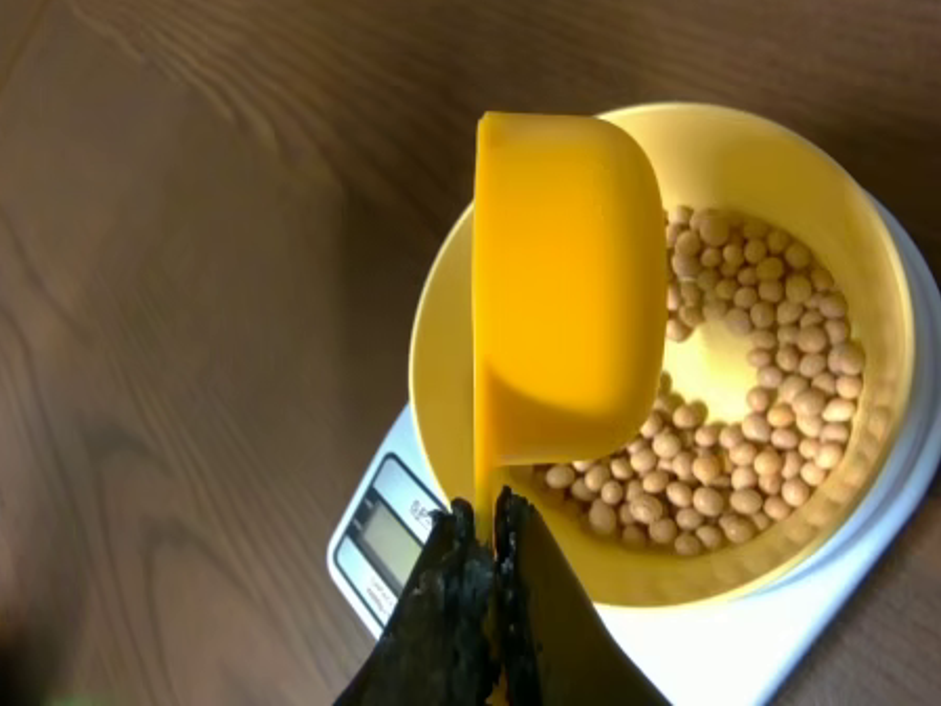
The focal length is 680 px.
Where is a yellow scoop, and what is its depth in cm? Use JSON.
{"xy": [566, 235], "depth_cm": 10.8}
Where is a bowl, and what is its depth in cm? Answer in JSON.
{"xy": [734, 162], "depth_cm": 16.9}
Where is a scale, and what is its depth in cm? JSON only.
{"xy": [742, 640], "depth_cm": 18.3}
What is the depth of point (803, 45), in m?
0.239
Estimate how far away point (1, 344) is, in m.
0.553
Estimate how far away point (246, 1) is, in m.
0.470
